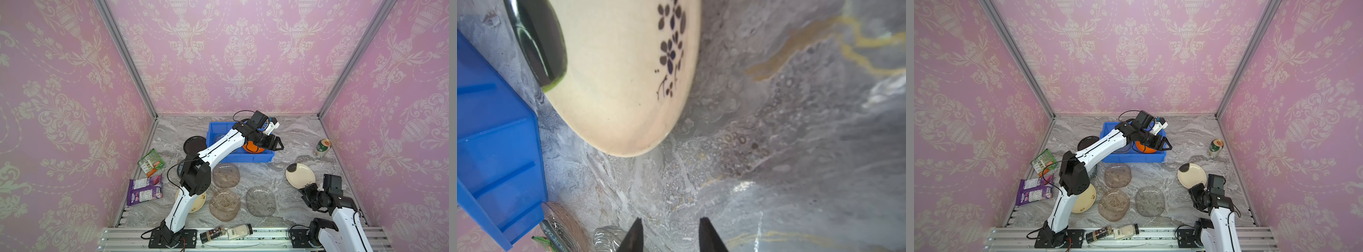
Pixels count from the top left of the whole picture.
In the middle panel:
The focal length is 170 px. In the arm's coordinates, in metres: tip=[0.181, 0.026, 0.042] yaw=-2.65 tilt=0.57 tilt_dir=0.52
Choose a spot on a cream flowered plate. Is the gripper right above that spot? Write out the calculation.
Cream flowered plate: pixel (616, 78)
Where the gripper would land: (693, 187)
Offset right in the image ≈ -0.059 m
Offset up in the image ≈ 0.067 m
Image right, in the arm's axes = (cos(yaw), sin(yaw)) = (cos(-2.65), sin(-2.65)) = (-0.882, -0.472)
Image up, in the arm's axes = (-sin(yaw), cos(yaw)) = (0.472, -0.882)
Move = offset right × image right + offset up × image up = -0.059 × (-0.882, -0.472) + 0.067 × (0.472, -0.882) = (0.084, -0.031) m
New position = tip + move = (0.181, 0.026) + (0.084, -0.031) = (0.265, -0.005) m
Distance to move = √(0.084² + (-0.031)²) = 0.090 m
Lined up (within 0.02 m)? 0.090 ≥ 0.02, so no
